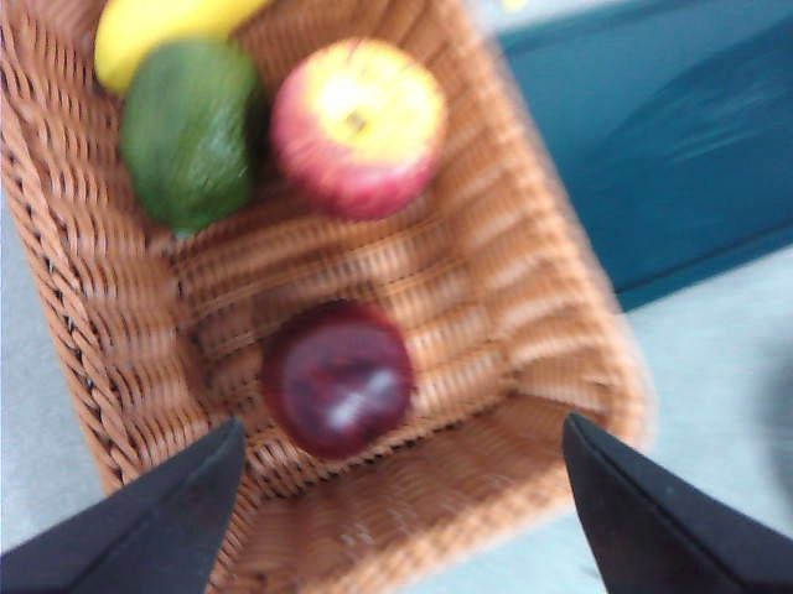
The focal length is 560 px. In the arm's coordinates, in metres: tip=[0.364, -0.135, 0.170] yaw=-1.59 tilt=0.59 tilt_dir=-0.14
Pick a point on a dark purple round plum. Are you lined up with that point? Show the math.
Dark purple round plum: at (338, 378)
Where the gripper would land: (389, 431)
Offset right in the picture ≈ -0.018 m
Offset up in the picture ≈ 0.019 m
Picture right, in the arm's axes = (cos(yaw), sin(yaw)) = (cos(-1.59), sin(-1.59)) = (-0.019, -1.000)
Picture up, in the arm's axes = (-sin(yaw), cos(yaw)) = (1.000, -0.019)
Move = offset right × picture right + offset up × picture up = -0.018 × (-0.019, -1.000) + 0.019 × (1.000, -0.019) = (0.019, 0.018) m
Target = tip + move = (0.364, -0.135) + (0.019, 0.018) = (0.383, -0.117) m
Distance to move = √(0.019² + 0.018²) = 0.026 m
Lined up (within 0.02 m)? 0.026 ≥ 0.02, so no
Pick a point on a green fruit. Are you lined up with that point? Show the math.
Green fruit: at (190, 130)
Where the gripper would land: (389, 431)
Offset right in the picture ≈ -0.076 m
Offset up in the picture ≈ 0.112 m
Picture right, in the arm's axes = (cos(yaw), sin(yaw)) = (cos(-1.59), sin(-1.59)) = (-0.019, -1.000)
Picture up, in the arm's axes = (-sin(yaw), cos(yaw)) = (1.000, -0.019)
Move = offset right × picture right + offset up × picture up = -0.076 × (-0.019, -1.000) + 0.112 × (1.000, -0.019) = (0.113, 0.074) m
Target = tip + move = (0.364, -0.135) + (0.113, 0.074) = (0.477, -0.061) m
Distance to move = √(0.113² + 0.074²) = 0.135 m
Lined up (within 0.02 m)? 0.135 ≥ 0.02, so no
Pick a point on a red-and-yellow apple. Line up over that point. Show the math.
Red-and-yellow apple: at (357, 123)
Where the gripper would land: (389, 431)
Offset right in the picture ≈ -0.013 m
Offset up in the picture ≈ 0.112 m
Picture right, in the arm's axes = (cos(yaw), sin(yaw)) = (cos(-1.59), sin(-1.59)) = (-0.019, -1.000)
Picture up, in the arm's axes = (-sin(yaw), cos(yaw)) = (1.000, -0.019)
Move = offset right × picture right + offset up × picture up = -0.013 × (-0.019, -1.000) + 0.112 × (1.000, -0.019) = (0.112, 0.011) m
Target = tip + move = (0.364, -0.135) + (0.112, 0.011) = (0.476, -0.124) m
Distance to move = √(0.112² + 0.011²) = 0.113 m
Lined up to begin with (within 0.02 m)? 0.113 ≥ 0.02, so no
